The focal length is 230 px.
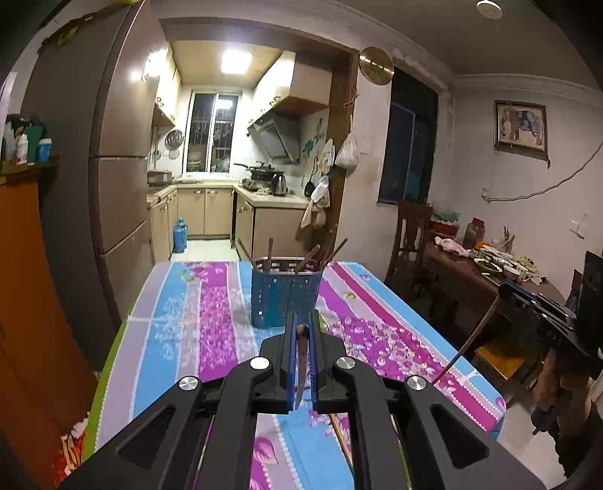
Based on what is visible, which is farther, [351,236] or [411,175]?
[411,175]

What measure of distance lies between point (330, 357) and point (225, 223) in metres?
3.286

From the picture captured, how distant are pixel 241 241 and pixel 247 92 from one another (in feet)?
8.141

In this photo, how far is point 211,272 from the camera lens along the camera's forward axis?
714 mm

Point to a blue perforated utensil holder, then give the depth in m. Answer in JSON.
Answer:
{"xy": [285, 298], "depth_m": 0.486}

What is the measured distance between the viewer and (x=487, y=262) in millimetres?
1036

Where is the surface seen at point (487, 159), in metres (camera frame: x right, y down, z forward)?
(1.846, -0.963, 1.578)

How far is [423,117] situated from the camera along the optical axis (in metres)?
1.839

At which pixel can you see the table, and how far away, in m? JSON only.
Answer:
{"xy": [181, 324], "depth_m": 0.462}

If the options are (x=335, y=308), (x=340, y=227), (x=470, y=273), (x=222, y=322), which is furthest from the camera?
(x=340, y=227)

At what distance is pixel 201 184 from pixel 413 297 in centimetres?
292.7

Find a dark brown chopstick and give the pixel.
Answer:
[302, 362]

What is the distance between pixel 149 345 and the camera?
14.90 inches

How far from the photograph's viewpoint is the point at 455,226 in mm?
1933

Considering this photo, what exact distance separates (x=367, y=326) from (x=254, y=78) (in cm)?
337.2

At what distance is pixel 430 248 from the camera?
4.350 ft

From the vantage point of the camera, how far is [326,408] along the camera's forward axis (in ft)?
0.218

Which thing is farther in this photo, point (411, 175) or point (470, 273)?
point (411, 175)

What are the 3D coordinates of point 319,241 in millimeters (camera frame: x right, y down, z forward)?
(157, -130, 1961)

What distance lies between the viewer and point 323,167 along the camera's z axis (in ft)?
5.608
